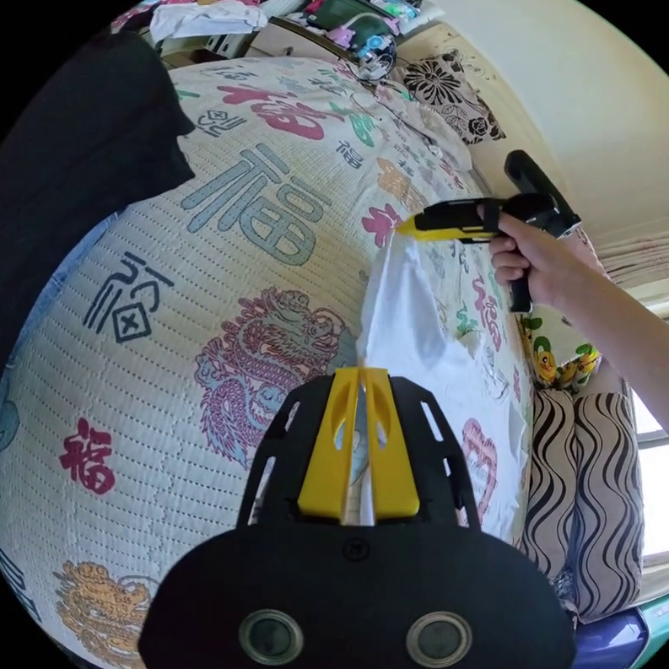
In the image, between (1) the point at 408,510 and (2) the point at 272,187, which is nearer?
(1) the point at 408,510

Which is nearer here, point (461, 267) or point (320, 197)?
point (320, 197)

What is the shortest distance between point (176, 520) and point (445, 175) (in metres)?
1.23

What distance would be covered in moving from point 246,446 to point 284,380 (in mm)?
70

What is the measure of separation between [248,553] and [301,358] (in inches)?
7.87

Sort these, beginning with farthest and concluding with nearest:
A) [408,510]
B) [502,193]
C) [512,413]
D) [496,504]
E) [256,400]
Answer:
[502,193], [512,413], [496,504], [256,400], [408,510]

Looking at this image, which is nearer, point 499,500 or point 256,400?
point 256,400

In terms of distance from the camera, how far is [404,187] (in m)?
0.51

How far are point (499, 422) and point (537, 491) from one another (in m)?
0.69

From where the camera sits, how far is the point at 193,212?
205 millimetres

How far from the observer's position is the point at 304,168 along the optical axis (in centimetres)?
31.9

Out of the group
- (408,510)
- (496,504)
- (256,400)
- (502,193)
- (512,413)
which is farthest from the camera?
(502,193)

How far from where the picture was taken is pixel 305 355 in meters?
0.24

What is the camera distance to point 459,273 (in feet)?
1.77

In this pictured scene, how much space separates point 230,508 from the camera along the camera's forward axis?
15.7 cm

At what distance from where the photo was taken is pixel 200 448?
161mm

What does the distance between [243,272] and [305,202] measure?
0.15 metres

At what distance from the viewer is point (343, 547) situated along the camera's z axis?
0.04m

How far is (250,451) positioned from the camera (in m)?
0.18

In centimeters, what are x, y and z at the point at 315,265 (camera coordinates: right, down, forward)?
(-2.3, -8.3, 28.2)

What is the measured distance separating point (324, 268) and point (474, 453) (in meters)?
0.44

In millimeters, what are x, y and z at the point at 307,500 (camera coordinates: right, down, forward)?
(-9, 48, 58)

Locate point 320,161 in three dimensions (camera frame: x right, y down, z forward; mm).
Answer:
(-32, -292, 345)
